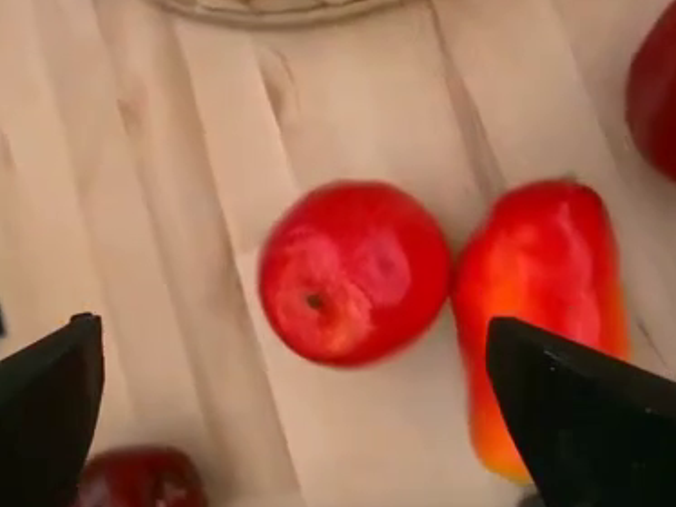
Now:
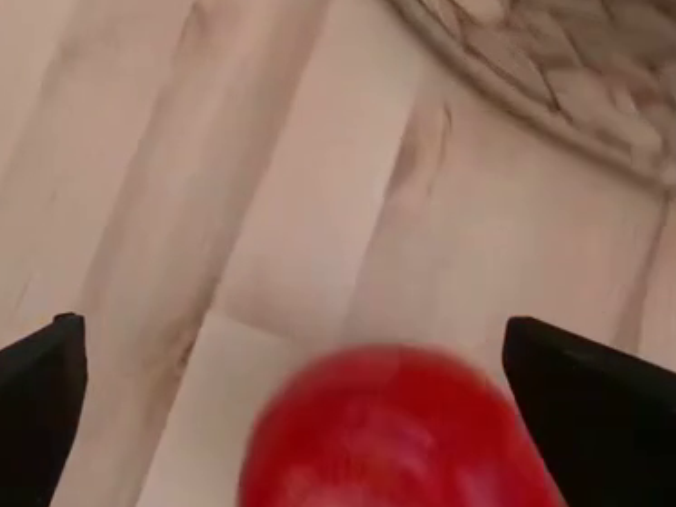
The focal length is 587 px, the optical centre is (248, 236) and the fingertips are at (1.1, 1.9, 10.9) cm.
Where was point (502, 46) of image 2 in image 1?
out of view
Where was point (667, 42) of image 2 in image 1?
out of view
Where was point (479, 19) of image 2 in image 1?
out of view
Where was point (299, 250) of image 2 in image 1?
[255, 188]
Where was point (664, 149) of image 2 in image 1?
out of view
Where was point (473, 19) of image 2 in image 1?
out of view
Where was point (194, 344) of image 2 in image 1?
[240, 277]
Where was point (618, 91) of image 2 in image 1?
out of view
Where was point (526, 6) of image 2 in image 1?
out of view
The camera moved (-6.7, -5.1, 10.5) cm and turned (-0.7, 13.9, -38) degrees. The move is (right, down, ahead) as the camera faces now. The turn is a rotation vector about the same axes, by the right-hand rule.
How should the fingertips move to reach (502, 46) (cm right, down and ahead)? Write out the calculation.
Same point in image 1: out of view, so can't triangulate
Depth by eye ≈ 19.9 cm
Right of the camera = (x - centre x) · depth / focal length = (502 - 248) · 19.9 / 587 = 8.6 cm
Down from the camera = (y - centre y) · depth / focal length = (46 - 236) · 19.9 / 587 = -6.4 cm
From the fingertips = (right, down, depth) - fingertips = (8.6, -6.4, 19.9) - (1.1, 1.9, 10.9) = (7.5, -8.3, 9.0) cm
Between the fingers? no
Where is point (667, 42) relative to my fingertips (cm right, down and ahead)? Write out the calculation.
Same point in image 1: out of view, so can't triangulate
Depth by eye ≈ 18.7 cm
Right of the camera ≈ 13.6 cm
Down from the camera ≈ -6.3 cm
From the fingertips = (right, down, depth) - fingertips = (13.6, -6.3, 18.7) - (1.1, 1.9, 10.9) = (12.5, -8.2, 7.8) cm
Between the fingers? no
